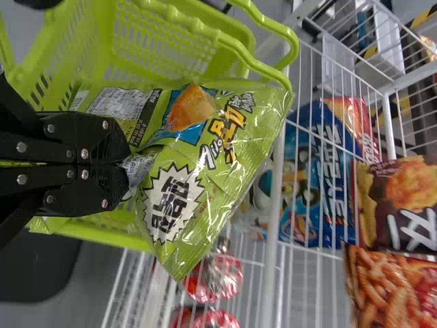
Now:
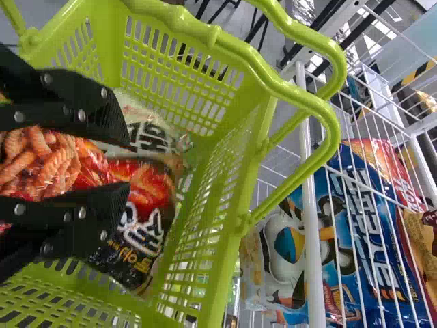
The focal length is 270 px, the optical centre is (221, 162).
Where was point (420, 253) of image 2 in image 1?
[361, 194]
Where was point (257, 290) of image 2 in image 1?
[243, 217]
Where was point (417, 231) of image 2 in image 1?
[363, 178]
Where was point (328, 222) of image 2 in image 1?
[301, 167]
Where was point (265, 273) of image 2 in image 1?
[249, 204]
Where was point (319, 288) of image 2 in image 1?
[277, 215]
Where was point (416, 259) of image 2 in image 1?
[359, 197]
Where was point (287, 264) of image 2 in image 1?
[266, 197]
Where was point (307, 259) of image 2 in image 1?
[272, 196]
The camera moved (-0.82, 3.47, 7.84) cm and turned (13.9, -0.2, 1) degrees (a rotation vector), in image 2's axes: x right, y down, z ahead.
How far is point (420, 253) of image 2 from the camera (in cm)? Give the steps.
Match in image 1: (361, 194)
Lens distortion: small
Without the rotation = (361, 194) rotated by (-13.9, 0.2, -1) degrees = (372, 261)
Disparity in x = 372 - 420 = -48 px
Pixels from centre = 372 - 221 = 151 px
Depth = (focal length * move right - pixels from centre * move ahead) / disparity = (270 * (-0.82) - 151 * 7.84) / (-48) = (-221.4 - 1183.84) / (-48) = -1405.24 / (-48) = 29.3 cm
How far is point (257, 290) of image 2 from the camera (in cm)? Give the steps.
Match in image 1: (243, 217)
Lens distortion: small
Without the rotation = (243, 217) rotated by (-13.9, 0.2, -1) degrees = (248, 290)
Disparity in x = 248 - 257 = -9 px, too small to triangulate
Depth ~ 43.7 cm
